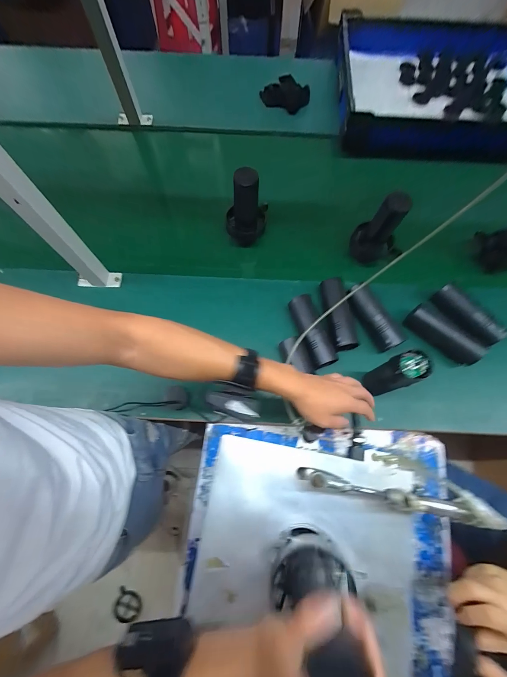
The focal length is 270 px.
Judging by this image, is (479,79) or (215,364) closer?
(215,364)

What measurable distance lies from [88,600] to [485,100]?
2.273 m

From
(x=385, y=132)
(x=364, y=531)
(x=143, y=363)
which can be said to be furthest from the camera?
(x=385, y=132)

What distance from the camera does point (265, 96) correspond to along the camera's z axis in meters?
0.947

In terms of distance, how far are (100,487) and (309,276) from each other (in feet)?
2.117

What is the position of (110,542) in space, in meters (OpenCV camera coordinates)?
(-0.229, 0.332, 0.395)

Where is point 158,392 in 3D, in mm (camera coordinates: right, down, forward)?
(-206, 125, 572)

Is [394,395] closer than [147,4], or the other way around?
[394,395]

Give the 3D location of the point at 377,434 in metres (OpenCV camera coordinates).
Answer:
(0.268, 0.214, 0.562)

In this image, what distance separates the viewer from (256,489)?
386mm

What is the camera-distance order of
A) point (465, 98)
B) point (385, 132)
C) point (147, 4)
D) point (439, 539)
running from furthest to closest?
point (147, 4), point (465, 98), point (385, 132), point (439, 539)

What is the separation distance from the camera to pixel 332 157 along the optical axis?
0.938 m

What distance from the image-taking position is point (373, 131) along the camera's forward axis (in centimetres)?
83.9

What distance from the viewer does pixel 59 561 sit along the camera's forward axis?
0.927ft

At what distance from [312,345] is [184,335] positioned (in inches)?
12.49

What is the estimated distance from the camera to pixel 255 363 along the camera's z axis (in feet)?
1.153

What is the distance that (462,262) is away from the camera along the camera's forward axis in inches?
30.18

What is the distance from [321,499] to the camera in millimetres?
375

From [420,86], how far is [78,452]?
4.719 feet

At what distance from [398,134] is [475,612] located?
1.091 meters

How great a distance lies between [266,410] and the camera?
553 mm

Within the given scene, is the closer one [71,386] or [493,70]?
[71,386]

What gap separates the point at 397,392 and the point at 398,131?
0.776 m
